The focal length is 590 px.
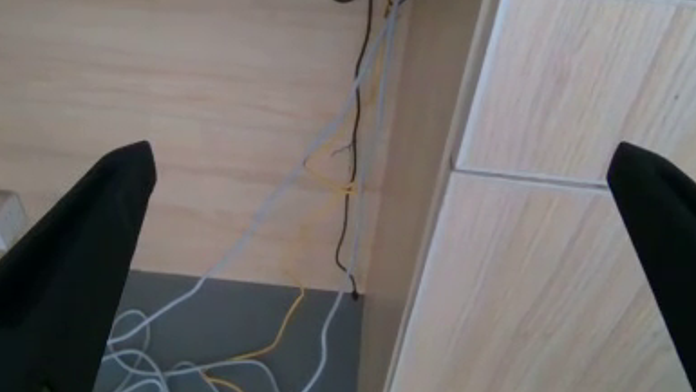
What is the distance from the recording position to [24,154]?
110.4 centimetres

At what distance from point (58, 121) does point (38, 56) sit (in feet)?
0.430

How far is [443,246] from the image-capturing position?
0.462 metres

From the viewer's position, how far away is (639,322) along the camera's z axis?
502 mm

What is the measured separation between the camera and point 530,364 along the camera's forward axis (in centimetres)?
55.8

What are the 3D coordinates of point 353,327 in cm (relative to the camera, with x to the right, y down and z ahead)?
(1.0, 27.5, 124.1)

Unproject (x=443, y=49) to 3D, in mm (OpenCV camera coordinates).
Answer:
(74, -115, 459)

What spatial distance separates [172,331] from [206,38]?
622 mm

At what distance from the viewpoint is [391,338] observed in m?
0.605

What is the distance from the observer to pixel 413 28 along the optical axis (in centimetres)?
77.1

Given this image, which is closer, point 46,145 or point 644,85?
point 644,85

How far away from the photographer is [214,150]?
106.0 centimetres

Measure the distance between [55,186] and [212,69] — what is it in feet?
1.488

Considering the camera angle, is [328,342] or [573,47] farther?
[328,342]

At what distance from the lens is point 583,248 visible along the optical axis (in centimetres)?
44.8

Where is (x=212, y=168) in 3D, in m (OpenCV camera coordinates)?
(-0.252, -0.051, 1.091)

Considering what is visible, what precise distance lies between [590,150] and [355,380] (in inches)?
35.18

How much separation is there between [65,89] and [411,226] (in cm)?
73.3

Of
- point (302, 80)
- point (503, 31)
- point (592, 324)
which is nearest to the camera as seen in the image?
point (503, 31)

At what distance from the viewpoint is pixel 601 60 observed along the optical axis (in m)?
0.342

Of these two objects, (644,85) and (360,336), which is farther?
(360,336)

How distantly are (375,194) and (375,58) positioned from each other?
0.277m

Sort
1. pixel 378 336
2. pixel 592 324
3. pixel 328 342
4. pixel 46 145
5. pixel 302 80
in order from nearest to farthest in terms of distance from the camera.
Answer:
pixel 592 324
pixel 378 336
pixel 302 80
pixel 46 145
pixel 328 342
